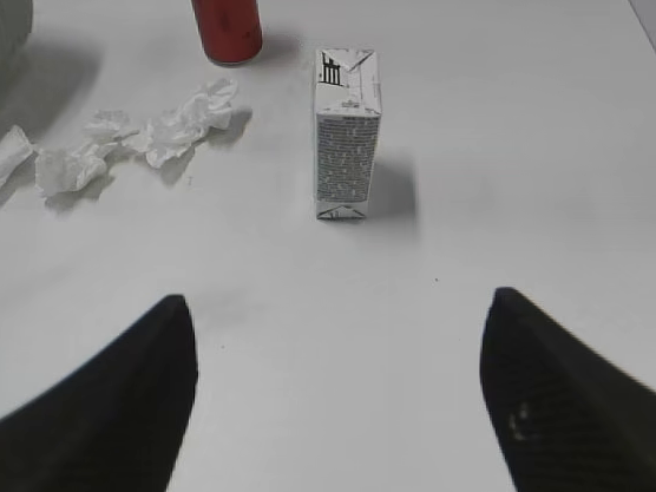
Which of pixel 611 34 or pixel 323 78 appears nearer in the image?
pixel 323 78

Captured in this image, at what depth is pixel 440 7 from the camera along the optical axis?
22.41 inches

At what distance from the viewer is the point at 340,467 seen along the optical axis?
1.073 feet

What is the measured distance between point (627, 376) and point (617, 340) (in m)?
0.313

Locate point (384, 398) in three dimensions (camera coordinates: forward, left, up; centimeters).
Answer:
(34.8, -3.3, -9.0)

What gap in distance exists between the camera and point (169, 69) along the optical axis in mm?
528

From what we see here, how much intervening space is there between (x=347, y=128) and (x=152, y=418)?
10.48 inches

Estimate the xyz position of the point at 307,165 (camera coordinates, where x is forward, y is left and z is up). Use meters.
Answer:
(0.456, 0.016, 0.064)

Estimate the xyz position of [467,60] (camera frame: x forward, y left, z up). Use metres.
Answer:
(0.523, -0.128, 0.170)

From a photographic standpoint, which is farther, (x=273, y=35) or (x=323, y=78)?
(x=273, y=35)

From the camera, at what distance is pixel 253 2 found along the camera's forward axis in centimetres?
49.0

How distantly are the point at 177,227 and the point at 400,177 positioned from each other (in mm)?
172

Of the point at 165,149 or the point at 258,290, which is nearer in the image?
the point at 258,290

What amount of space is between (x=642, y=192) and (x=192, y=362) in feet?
1.349

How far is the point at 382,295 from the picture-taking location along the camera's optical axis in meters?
0.388

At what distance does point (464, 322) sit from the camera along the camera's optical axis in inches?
14.73

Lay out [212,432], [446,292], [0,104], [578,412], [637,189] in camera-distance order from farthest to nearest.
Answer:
[0,104] > [637,189] > [446,292] > [212,432] > [578,412]

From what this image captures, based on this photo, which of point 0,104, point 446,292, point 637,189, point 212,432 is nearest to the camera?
point 212,432

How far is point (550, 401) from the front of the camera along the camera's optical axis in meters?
0.088

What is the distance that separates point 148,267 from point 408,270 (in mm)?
180

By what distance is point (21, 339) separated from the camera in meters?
0.379

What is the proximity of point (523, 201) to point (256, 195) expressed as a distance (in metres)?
0.201

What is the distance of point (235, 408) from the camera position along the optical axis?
0.348 metres
